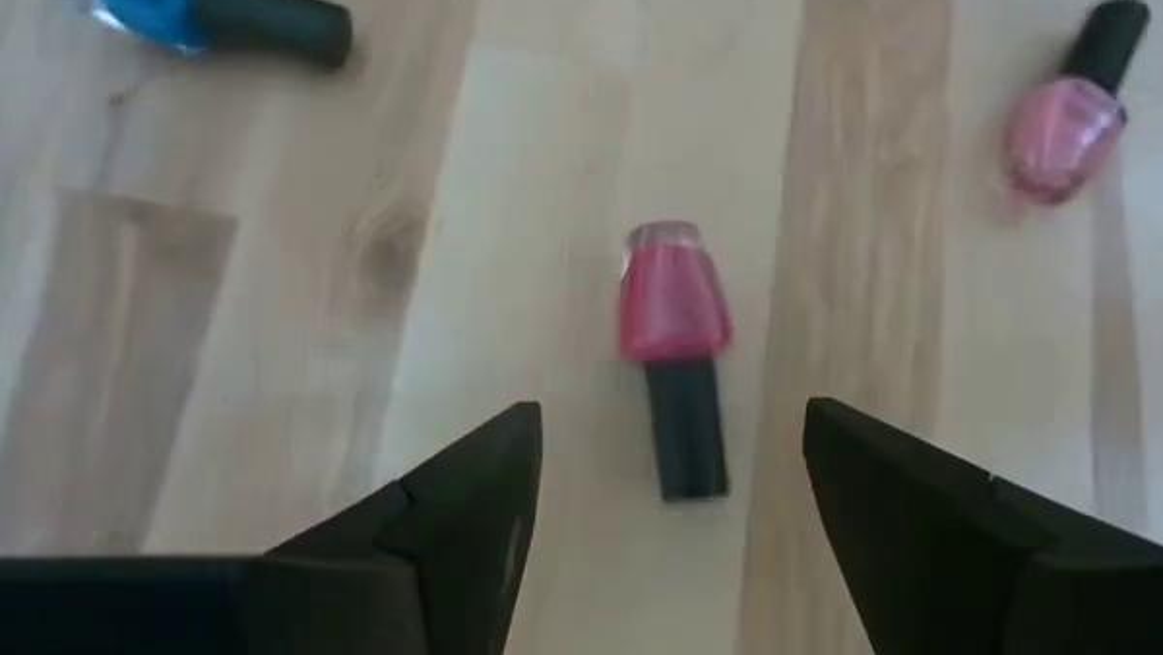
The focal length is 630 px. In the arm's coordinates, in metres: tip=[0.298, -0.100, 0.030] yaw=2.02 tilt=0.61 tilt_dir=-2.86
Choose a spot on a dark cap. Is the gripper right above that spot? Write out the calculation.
Dark cap: pixel (1100, 55)
Going straight down, the gripper lands at: (649, 436)
Gap right in the image ≈ 0.132 m
Gap up in the image ≈ 0.107 m
Image right, in the arm's axes = (cos(yaw), sin(yaw)) = (cos(2.02), sin(2.02)) = (-0.434, 0.901)
Image up, in the arm's axes = (-sin(yaw), cos(yaw)) = (-0.901, -0.434)
Move = gap right × image right + gap up × image up = 0.132 × (-0.434, 0.901) + 0.107 × (-0.901, -0.434) = (-0.154, 0.072) m
Goal = tip + move = (0.298, -0.100) + (-0.154, 0.072) = (0.144, -0.028) m
Length of the move = √((-0.154)² + 0.072²) = 0.170 m
Lined up (within 0.02 m)? 0.170 ≥ 0.02, so no
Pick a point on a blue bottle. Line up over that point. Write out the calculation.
Blue bottle: pixel (200, 6)
Going straight down, the gripper lands at: (649, 436)
Gap right in the image ≈ -0.109 m
Gap up in the image ≈ 0.099 m
Image right, in the arm's axes = (cos(yaw), sin(yaw)) = (cos(2.02), sin(2.02)) = (-0.434, 0.901)
Image up, in the arm's axes = (-sin(yaw), cos(yaw)) = (-0.901, -0.434)
Move = gap right × image right + gap up × image up = -0.109 × (-0.434, 0.901) + 0.099 × (-0.901, -0.434) = (-0.042, -0.141) m
Goal = tip + move = (0.298, -0.100) + (-0.042, -0.141) = (0.256, -0.241) m
Length of the move = √((-0.042)² + (-0.141)²) = 0.147 m
Lined up before the move (within 0.02 m)? 0.147 ≥ 0.02, so no
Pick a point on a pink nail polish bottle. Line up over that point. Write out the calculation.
Pink nail polish bottle: pixel (1070, 121)
Going straight down, the gripper lands at: (649, 436)
Gap right in the image ≈ 0.120 m
Gap up in the image ≈ 0.087 m
Image right, in the arm's axes = (cos(yaw), sin(yaw)) = (cos(2.02), sin(2.02)) = (-0.434, 0.901)
Image up, in the arm's axes = (-sin(yaw), cos(yaw)) = (-0.901, -0.434)
Move = gap right × image right + gap up × image up = 0.120 × (-0.434, 0.901) + 0.087 × (-0.901, -0.434) = (-0.130, 0.070) m
Goal = tip + move = (0.298, -0.100) + (-0.130, 0.070) = (0.168, -0.030) m
Length of the move = √((-0.130)² + 0.070²) = 0.148 m
Lined up before the move (within 0.02 m)? 0.148 ≥ 0.02, so no
